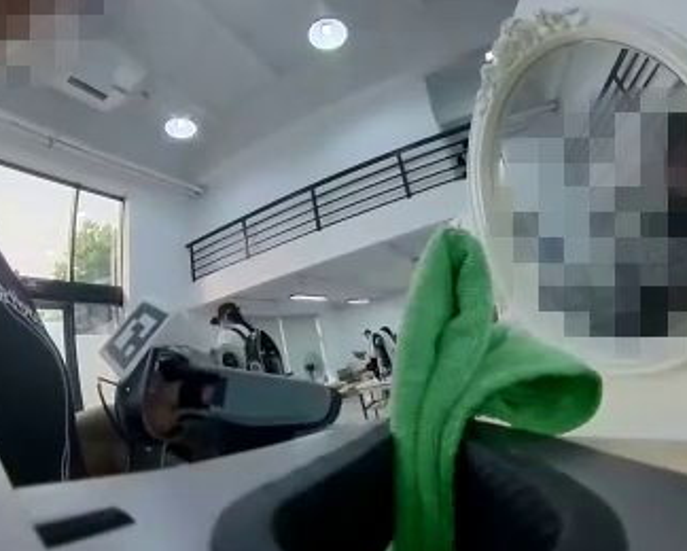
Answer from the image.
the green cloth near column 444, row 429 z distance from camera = 0.08 m
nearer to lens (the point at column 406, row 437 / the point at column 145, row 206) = The point at column 406, row 437
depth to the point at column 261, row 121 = 5.41 m
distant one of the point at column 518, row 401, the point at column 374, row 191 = The point at column 374, row 191
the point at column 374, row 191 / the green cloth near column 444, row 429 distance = 4.80 m
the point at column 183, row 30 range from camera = 3.73 m
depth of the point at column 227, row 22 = 3.74 m
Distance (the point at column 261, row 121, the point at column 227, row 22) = 1.84 m
